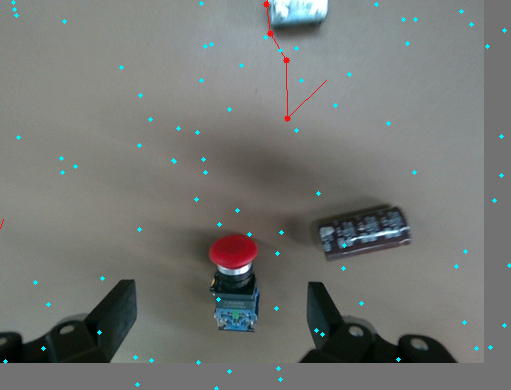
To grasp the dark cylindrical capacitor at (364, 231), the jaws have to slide right.
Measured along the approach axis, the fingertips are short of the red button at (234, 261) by 59 mm.
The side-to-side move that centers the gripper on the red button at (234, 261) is 4 mm right.
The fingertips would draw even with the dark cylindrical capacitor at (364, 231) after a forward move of 51 mm.
